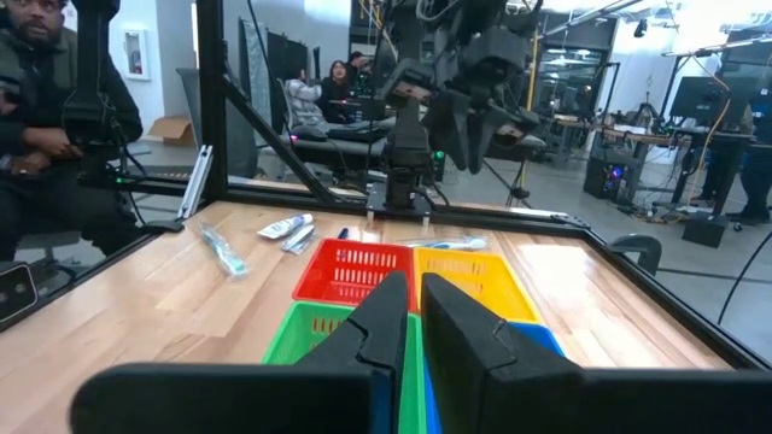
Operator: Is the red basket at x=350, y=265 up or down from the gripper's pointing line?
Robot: down
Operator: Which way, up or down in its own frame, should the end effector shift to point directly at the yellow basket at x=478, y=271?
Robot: down
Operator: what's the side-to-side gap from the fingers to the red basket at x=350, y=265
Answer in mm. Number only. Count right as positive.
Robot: -54
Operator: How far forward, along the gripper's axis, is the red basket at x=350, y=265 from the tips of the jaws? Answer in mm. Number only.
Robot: 343
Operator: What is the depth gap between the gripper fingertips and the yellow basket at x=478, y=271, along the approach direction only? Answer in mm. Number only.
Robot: 341
